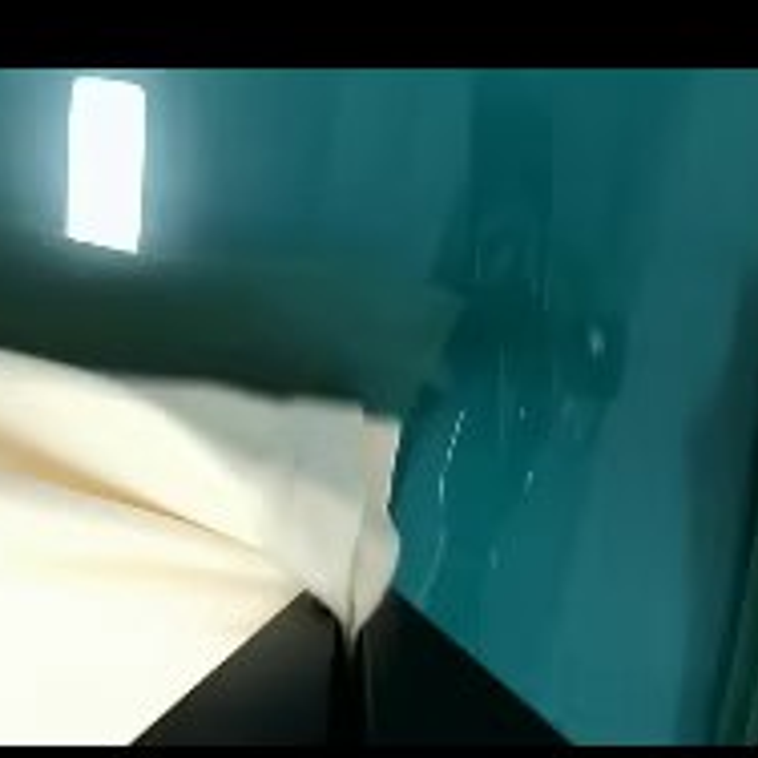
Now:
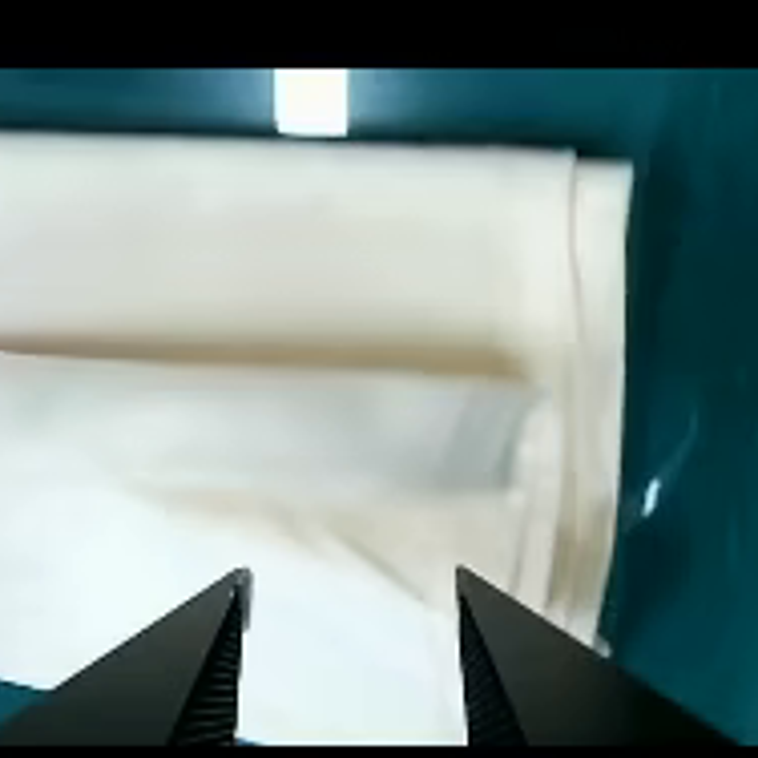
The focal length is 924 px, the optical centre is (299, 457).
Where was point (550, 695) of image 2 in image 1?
on the gripper
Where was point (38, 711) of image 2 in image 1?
on the gripper
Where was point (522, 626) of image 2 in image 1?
on the gripper
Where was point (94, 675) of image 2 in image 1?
on the gripper
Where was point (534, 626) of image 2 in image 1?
on the gripper
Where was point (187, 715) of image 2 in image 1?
on the gripper
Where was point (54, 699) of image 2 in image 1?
on the gripper
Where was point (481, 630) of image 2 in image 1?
on the gripper
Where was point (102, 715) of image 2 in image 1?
on the gripper
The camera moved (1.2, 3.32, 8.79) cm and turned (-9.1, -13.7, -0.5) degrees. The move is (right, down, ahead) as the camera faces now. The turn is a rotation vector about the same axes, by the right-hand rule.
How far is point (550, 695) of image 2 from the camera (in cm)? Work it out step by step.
In image 1: it moves with the camera, so can't triangulate
Estimated depth ~ 11.6 cm
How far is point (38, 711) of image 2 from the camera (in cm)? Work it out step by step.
In image 1: it moves with the camera, so can't triangulate
Estimated depth ~ 11.2 cm
